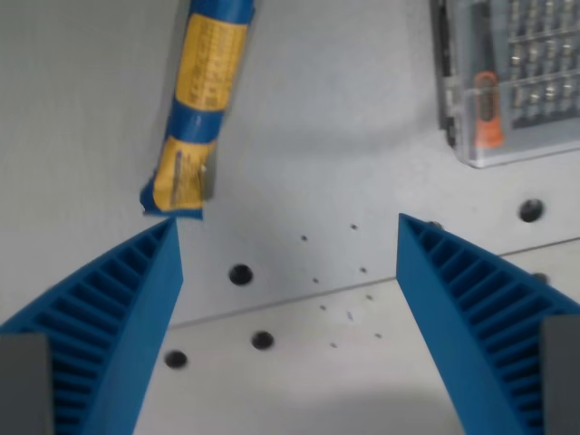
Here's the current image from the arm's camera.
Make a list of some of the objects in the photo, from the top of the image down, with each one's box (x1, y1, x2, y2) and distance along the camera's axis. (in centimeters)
- blue and yellow tube: [140, 0, 254, 219]; 29.8 cm
- clear plastic screwdriver case: [438, 0, 580, 168]; 33.2 cm

